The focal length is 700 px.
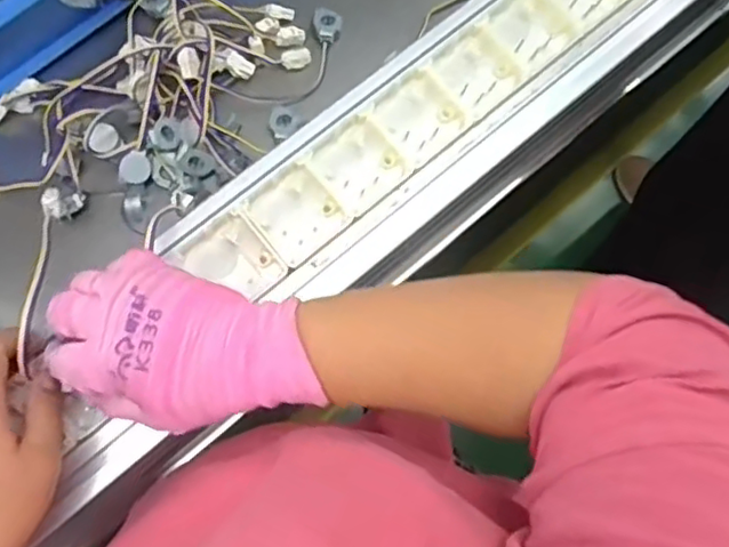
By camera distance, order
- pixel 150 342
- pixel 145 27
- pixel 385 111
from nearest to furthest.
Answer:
pixel 150 342 < pixel 385 111 < pixel 145 27

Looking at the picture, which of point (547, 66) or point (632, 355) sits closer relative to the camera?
point (632, 355)

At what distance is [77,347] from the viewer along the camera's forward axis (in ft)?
1.158

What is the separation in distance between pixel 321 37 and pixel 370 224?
0.776 feet

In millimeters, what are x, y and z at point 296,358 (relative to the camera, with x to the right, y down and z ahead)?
(-34, 41, 352)

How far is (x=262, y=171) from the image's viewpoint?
442mm

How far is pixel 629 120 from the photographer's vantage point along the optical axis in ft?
4.595

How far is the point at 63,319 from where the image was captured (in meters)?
0.356

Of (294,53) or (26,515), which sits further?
(294,53)

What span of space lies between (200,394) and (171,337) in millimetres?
32

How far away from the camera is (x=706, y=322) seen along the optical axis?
0.307 m

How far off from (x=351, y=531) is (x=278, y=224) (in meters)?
0.214

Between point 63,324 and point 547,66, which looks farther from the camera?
point 547,66

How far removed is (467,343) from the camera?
352 mm

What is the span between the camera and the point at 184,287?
0.365 metres

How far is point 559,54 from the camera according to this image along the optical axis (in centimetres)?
46.4

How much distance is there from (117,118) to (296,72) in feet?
0.510

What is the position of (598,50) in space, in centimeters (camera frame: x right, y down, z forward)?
(15.8, -15.1, 46.5)

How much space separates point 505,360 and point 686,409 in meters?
0.109

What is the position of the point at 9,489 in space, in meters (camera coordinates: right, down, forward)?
(-0.174, 0.105, 0.354)

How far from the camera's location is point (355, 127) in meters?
0.447

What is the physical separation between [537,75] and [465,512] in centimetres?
30.0

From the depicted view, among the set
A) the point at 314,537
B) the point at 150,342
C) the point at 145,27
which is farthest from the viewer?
the point at 145,27
